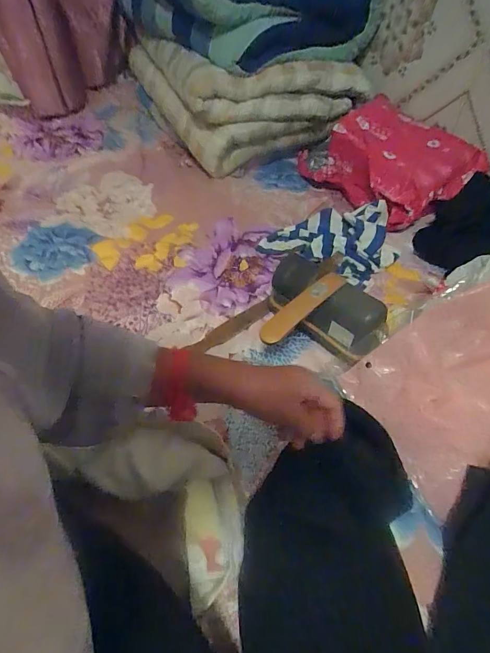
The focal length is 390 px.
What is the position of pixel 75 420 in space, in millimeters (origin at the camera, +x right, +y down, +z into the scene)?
(-151, 84, 347)

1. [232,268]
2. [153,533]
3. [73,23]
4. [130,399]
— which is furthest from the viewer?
[73,23]

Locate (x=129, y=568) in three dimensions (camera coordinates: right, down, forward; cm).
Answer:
(-11.8, 24.7, 39.8)

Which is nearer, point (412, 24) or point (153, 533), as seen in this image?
point (153, 533)

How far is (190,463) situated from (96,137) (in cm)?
101.2

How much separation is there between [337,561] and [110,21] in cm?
156.8

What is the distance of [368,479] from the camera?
1.472 ft

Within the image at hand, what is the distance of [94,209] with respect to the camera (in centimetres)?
90.1

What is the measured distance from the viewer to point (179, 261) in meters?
0.747

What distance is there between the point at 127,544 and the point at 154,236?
0.573 metres

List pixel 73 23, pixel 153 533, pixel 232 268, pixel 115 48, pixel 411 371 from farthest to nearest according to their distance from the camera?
pixel 115 48
pixel 73 23
pixel 232 268
pixel 411 371
pixel 153 533

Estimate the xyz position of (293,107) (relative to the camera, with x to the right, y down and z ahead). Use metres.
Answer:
(0.107, -0.486, 0.858)

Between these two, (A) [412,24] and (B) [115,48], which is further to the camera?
(B) [115,48]

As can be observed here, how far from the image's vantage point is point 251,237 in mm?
799

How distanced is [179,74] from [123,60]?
1.886 feet

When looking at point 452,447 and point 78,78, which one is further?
point 78,78

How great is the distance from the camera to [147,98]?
3.958 ft

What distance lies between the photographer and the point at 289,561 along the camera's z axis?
1.434ft

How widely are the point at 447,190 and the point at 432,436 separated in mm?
567

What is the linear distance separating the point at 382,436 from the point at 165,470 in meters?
0.255

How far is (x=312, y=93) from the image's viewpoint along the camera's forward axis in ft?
2.729

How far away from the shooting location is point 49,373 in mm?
322

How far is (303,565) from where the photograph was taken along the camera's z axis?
1.422 ft
